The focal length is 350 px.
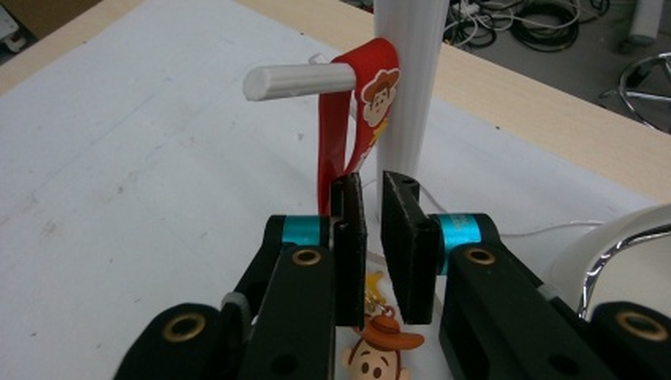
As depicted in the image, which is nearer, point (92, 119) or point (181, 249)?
point (181, 249)

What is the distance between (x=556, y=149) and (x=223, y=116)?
262 millimetres

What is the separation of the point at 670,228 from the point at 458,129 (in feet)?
0.52

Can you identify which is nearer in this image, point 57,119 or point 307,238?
point 307,238

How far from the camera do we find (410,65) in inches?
4.06

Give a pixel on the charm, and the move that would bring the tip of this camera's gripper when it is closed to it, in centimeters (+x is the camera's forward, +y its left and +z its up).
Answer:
(380, 347), offset (5.7, -1.4, -7.2)

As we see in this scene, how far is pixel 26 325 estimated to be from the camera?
219mm

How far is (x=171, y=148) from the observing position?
27.8cm

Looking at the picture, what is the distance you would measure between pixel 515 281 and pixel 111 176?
0.971ft

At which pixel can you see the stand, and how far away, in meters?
(412, 87), 0.110 meters

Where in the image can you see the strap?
[347,127]

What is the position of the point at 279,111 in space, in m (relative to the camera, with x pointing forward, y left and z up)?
(0.283, 0.046, 0.064)

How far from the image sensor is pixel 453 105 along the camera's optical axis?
10.61 inches

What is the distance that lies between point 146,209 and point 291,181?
0.11m

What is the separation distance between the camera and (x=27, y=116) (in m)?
0.32

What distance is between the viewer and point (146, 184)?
0.863 feet

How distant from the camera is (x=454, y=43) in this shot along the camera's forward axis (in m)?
1.21

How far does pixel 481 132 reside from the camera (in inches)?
9.99

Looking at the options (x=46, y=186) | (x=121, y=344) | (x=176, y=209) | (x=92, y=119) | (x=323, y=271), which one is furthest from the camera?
(x=92, y=119)

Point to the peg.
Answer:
[299,81]

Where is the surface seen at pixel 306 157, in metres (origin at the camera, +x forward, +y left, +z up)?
(0.258, 0.022, 0.024)
